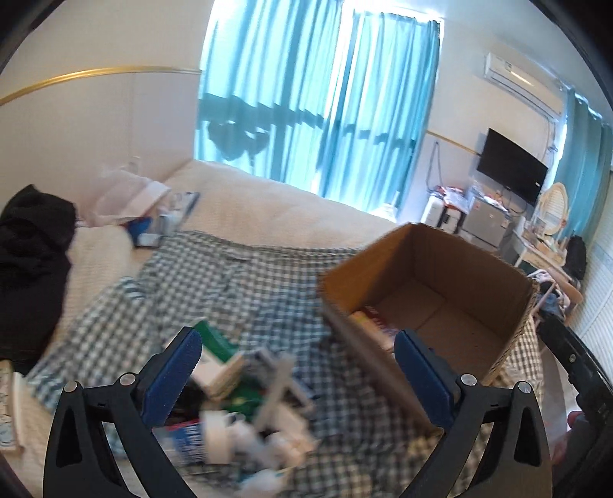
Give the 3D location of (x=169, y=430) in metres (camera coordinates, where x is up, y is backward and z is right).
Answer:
(-0.208, -0.206, -0.158)

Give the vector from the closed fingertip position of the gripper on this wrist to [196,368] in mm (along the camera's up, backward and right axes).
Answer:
(-101, -130, -128)

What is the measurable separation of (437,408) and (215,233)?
57.6 centimetres

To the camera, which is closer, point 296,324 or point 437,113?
point 296,324

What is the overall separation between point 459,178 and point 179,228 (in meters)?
2.161

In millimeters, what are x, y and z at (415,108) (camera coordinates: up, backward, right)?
(1395, -1600, 1073)

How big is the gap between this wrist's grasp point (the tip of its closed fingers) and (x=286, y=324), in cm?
31.3

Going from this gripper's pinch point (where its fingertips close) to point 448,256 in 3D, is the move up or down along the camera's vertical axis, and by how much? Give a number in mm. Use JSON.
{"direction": "up", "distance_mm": 45}

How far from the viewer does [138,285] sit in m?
0.369

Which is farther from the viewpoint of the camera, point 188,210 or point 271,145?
point 271,145

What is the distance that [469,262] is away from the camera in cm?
30.7

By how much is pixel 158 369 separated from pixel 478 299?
1.436ft

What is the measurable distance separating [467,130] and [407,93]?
2.086 ft

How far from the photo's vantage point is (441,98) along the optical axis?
4.540 feet

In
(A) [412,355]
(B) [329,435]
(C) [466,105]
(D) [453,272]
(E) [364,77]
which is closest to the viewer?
(A) [412,355]

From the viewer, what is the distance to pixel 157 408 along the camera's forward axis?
59 mm

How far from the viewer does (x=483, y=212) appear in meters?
1.373

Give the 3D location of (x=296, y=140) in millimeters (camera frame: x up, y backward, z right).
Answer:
(989, -1743, -4)

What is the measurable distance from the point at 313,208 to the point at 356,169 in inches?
69.78

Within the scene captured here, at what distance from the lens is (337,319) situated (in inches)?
12.51

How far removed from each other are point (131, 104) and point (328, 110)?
6.146ft

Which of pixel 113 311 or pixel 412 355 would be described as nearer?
pixel 412 355

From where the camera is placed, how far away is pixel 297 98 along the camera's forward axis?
1.418 m

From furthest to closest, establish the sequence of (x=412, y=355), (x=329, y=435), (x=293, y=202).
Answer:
(x=293, y=202) → (x=329, y=435) → (x=412, y=355)

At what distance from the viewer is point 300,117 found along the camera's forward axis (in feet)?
5.323

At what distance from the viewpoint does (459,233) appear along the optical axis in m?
1.548

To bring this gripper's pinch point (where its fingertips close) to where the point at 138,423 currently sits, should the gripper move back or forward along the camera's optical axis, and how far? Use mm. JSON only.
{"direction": "back", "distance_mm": 88}
